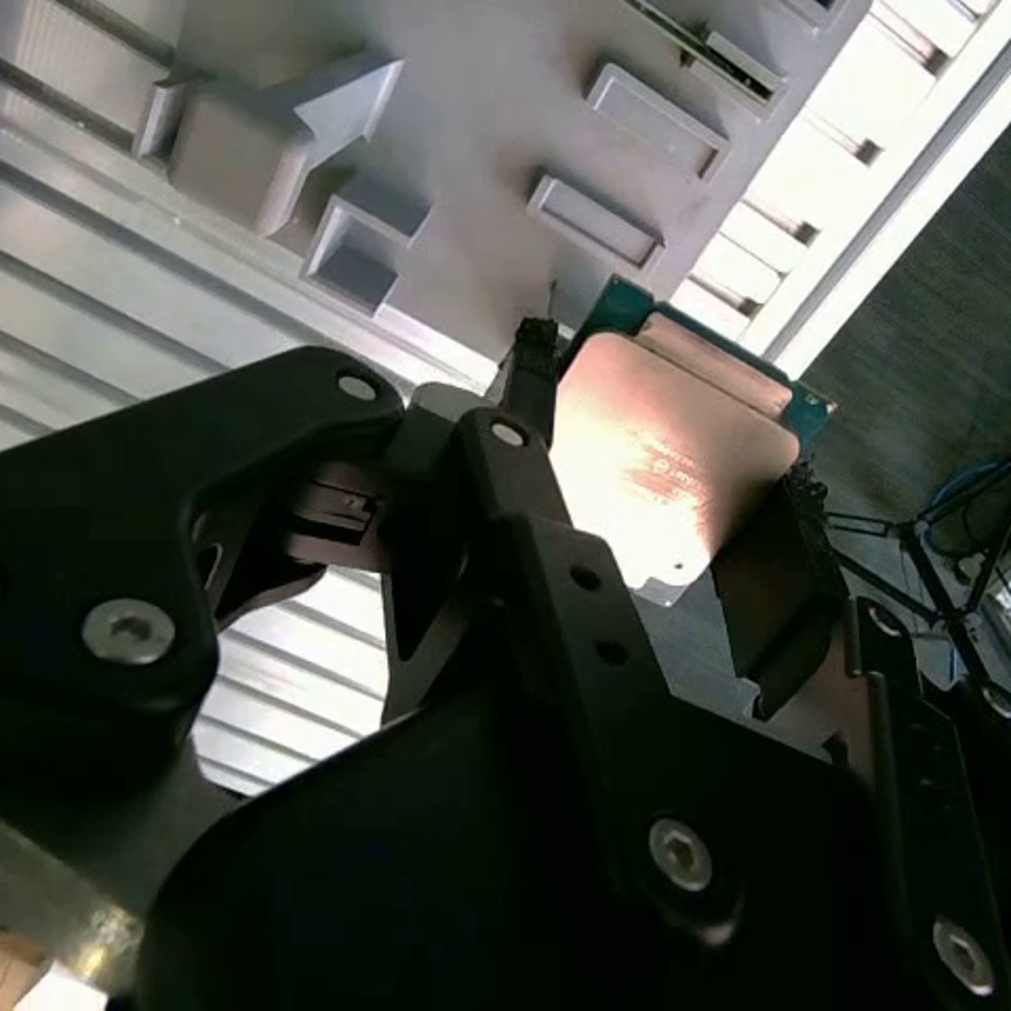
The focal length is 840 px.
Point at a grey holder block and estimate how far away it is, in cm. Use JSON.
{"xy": [618, 95], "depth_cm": 31.5}
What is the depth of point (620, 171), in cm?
33.9
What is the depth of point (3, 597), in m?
0.060
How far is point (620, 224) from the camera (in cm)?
34.3
